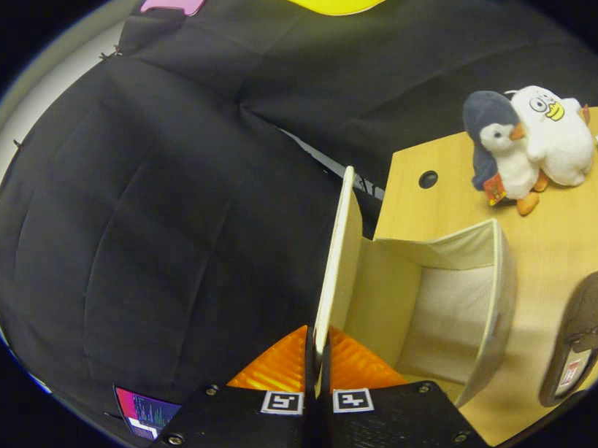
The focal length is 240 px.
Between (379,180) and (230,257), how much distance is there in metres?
0.732

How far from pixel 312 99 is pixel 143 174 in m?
0.636

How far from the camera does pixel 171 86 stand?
687 mm

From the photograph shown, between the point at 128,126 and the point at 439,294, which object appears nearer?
the point at 439,294

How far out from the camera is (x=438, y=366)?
11.46 inches

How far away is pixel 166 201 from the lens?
719 millimetres

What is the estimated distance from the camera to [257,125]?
0.851 meters

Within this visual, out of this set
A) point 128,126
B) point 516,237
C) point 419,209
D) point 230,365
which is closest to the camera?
point 516,237

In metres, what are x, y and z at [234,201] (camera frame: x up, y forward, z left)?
(0.093, 0.817, 0.229)

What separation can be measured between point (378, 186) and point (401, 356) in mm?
906

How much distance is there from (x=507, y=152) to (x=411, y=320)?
1.260ft

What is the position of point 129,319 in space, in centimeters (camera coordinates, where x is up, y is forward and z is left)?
(-37.4, 62.0, 60.5)

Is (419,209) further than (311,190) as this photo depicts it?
No

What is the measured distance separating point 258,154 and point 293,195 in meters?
0.228

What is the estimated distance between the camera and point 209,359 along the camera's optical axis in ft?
2.402

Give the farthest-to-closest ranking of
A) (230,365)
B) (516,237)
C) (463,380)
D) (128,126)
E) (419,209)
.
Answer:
(230,365)
(128,126)
(419,209)
(516,237)
(463,380)

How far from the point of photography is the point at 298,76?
62.3 centimetres

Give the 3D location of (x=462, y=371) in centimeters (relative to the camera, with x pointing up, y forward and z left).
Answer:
(-27.8, 24.8, -26.2)

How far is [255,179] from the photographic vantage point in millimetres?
848

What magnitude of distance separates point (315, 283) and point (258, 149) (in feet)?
2.093

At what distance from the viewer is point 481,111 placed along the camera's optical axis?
0.219 meters

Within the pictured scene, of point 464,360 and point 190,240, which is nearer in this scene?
point 464,360

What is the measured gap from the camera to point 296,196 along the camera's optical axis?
914 mm
